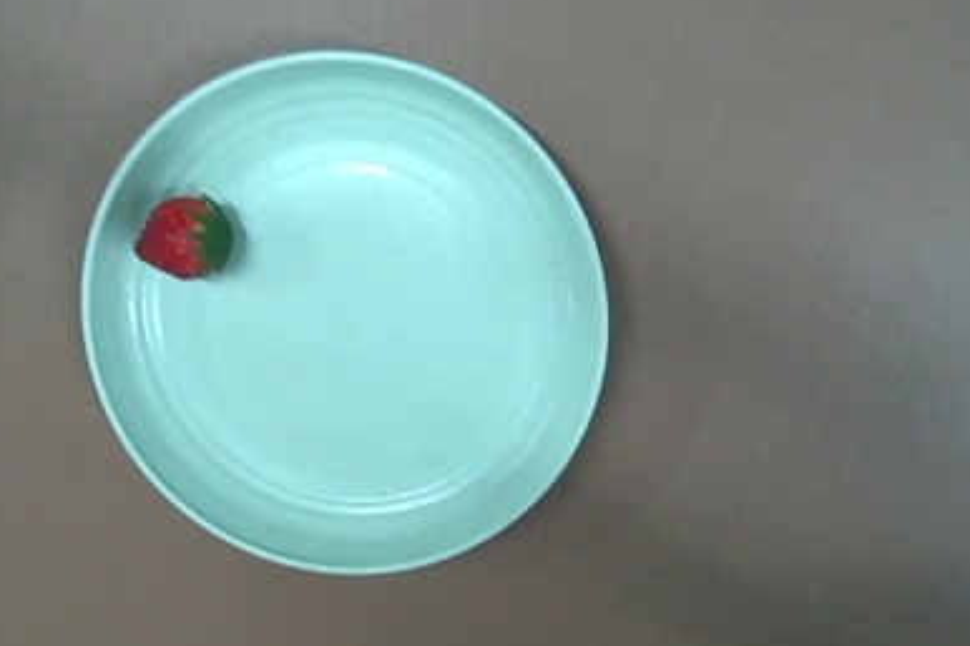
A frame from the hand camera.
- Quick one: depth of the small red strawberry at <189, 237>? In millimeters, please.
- 354 mm from the camera.
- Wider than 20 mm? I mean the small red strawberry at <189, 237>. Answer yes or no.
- Yes.
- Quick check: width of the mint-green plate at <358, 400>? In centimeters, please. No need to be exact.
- I'd estimate 20 cm.
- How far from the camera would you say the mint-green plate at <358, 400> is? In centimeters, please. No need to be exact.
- Its depth is about 39 cm.
